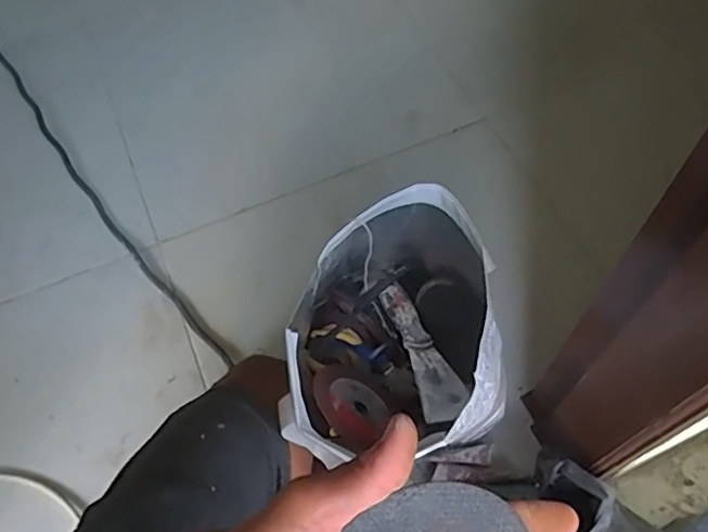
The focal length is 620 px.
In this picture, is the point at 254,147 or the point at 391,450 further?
the point at 254,147

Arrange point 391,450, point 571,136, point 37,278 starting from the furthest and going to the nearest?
point 571,136, point 37,278, point 391,450

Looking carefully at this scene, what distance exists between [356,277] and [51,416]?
0.390 m

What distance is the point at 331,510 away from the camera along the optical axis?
25.5 cm

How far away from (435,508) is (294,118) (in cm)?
86.2

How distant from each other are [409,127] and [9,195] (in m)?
0.594

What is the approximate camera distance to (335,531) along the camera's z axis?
0.258 metres

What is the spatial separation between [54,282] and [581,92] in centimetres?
81.9

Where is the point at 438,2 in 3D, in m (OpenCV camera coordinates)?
(0.142, -0.443, 1.046)

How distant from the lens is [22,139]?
939mm

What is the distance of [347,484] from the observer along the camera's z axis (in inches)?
10.07

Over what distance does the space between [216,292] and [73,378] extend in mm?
195

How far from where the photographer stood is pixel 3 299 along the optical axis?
80.3 centimetres

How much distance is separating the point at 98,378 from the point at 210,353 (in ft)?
0.439

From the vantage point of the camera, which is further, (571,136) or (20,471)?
(571,136)

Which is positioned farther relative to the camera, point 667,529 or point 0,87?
point 0,87

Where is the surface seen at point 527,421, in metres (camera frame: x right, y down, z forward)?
(0.195, 0.175, 0.697)

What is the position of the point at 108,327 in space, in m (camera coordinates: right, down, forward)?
(-0.304, 0.076, 0.770)

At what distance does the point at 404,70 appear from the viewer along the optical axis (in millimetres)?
1022

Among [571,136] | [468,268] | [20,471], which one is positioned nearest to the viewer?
[468,268]

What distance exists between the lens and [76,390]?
73.2 centimetres

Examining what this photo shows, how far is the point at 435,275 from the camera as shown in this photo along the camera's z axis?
655mm

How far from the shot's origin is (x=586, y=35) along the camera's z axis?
39.32 inches
